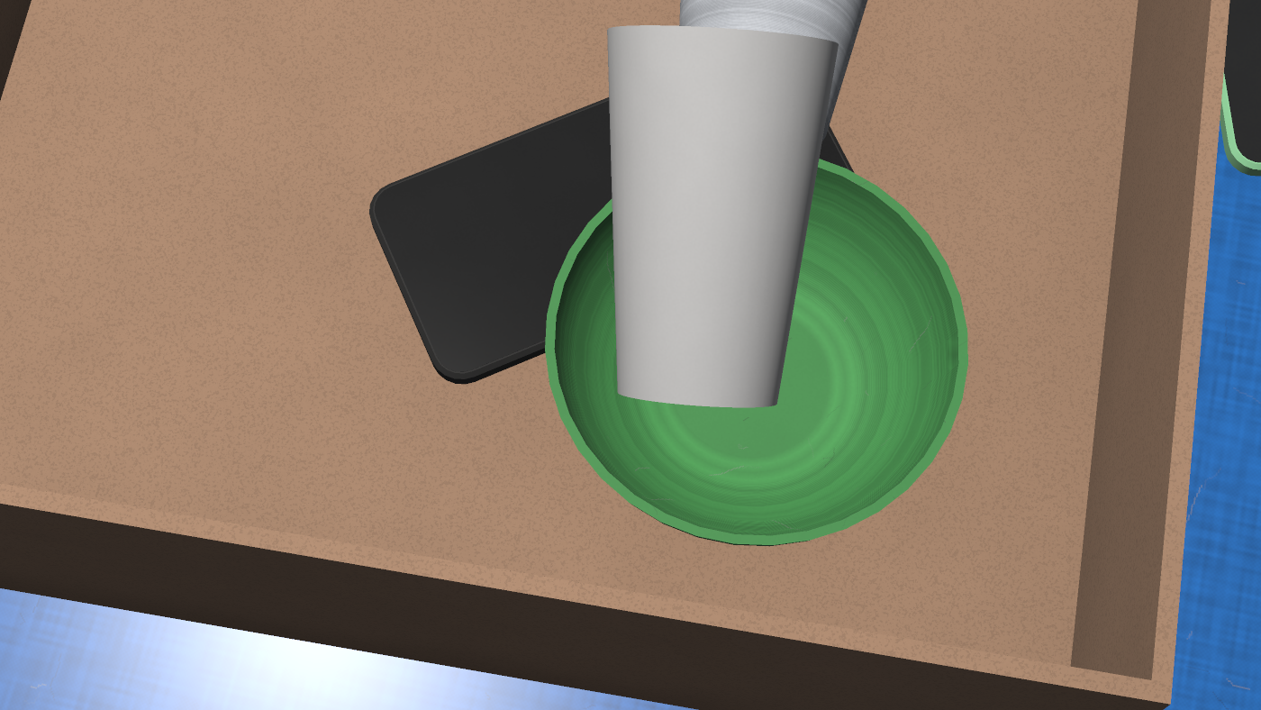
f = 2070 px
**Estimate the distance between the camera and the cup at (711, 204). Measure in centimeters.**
59.8 cm.

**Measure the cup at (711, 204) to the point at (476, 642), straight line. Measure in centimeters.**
14.8 cm.

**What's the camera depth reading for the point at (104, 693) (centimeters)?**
65.8 cm.

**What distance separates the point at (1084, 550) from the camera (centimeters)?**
66.7 cm.

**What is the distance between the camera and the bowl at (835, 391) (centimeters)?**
68.3 cm.

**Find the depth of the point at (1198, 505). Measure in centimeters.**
68.1 cm.

